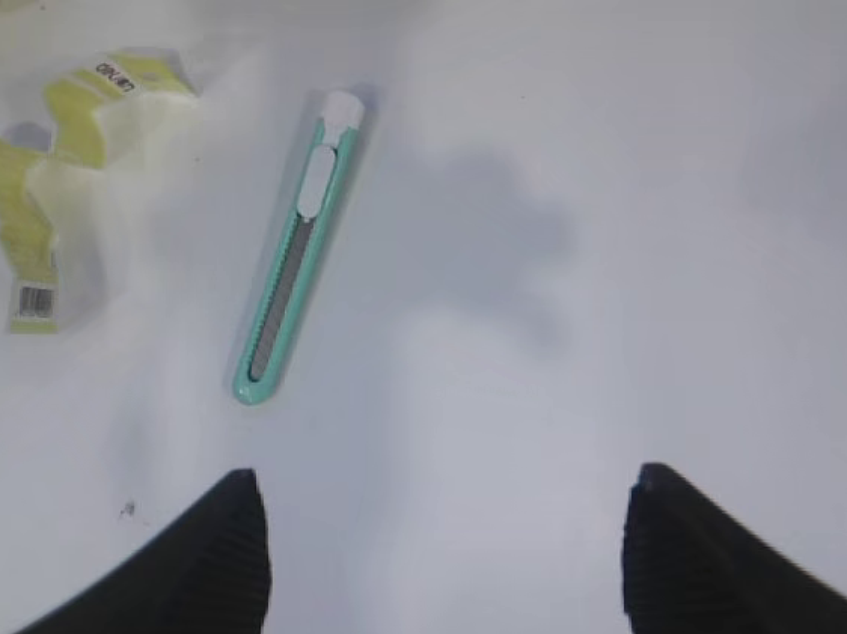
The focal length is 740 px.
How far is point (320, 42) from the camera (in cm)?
29.3
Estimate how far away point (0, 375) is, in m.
0.302
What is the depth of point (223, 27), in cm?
29.5
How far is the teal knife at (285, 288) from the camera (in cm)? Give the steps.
Real size ~ 12.7 cm
Edges: (249, 403), (349, 92)
Size in pixels = sqrt((349 - 249)**2 + (403 - 92)**2) = 327 px
Depth = focal length * real size / size in pixels = 740 * 12.7 / 327 = 28.7 cm
